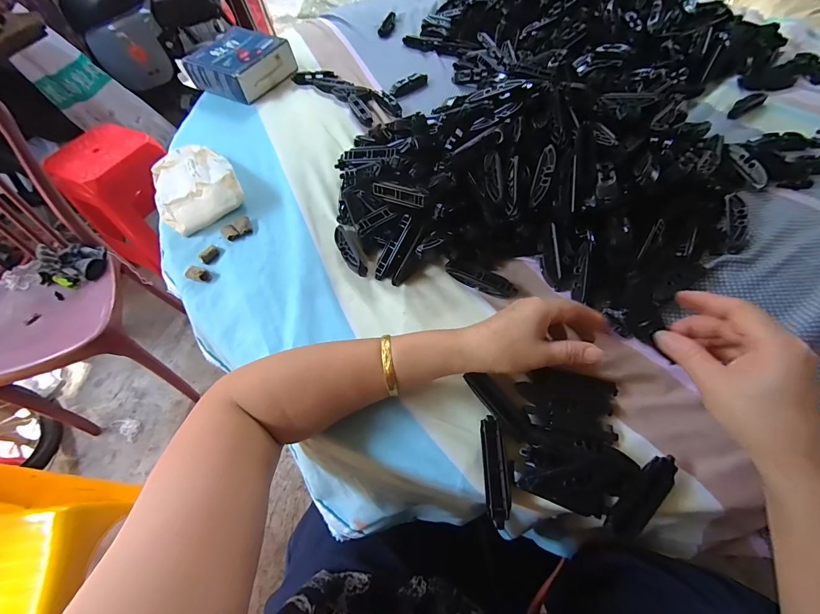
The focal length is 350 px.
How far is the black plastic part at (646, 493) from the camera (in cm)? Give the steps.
Edges: (671, 457), (614, 536)
True span ≈ 7.6 cm
Span in the image = √((671 - 614)² + (536 - 457)²) = 97 px
Distance from the camera = focal length × true span / span in the image = 350 × 7.6 / 97 = 27.4 cm
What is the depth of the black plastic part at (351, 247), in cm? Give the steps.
Edges: (340, 224), (363, 277)
True span ≈ 6.9 cm
Span in the image = √((363 - 340)² + (277 - 224)²) = 58 px
Distance from the camera = focal length × true span / span in the image = 350 × 6.9 / 58 = 41.6 cm
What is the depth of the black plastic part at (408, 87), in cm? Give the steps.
Edges: (389, 93), (427, 75)
True span ≈ 7.4 cm
Span in the image = √((427 - 389)² + (93 - 75)²) = 42 px
Distance from the camera = focal length × true span / span in the image = 350 × 7.4 / 42 = 61.7 cm
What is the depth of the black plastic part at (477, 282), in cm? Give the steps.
Edges: (446, 264), (517, 294)
True span ≈ 8.5 cm
Span in the image = √((517 - 446)² + (294 - 264)²) = 77 px
Distance from the camera = focal length × true span / span in the image = 350 × 8.5 / 77 = 38.6 cm
